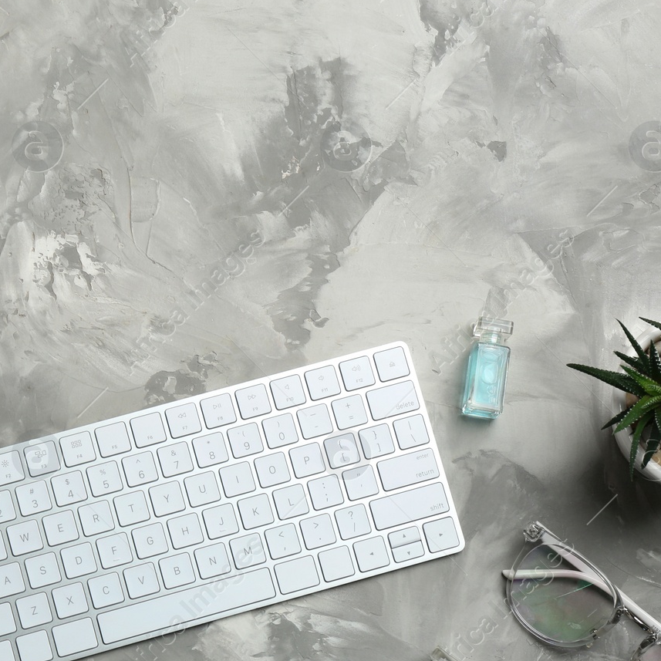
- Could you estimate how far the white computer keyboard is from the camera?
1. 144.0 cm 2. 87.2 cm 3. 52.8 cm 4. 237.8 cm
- 3
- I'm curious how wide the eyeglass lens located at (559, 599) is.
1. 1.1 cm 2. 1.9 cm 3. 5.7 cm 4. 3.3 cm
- 3
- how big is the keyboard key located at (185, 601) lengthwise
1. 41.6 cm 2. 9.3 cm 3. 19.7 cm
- 2
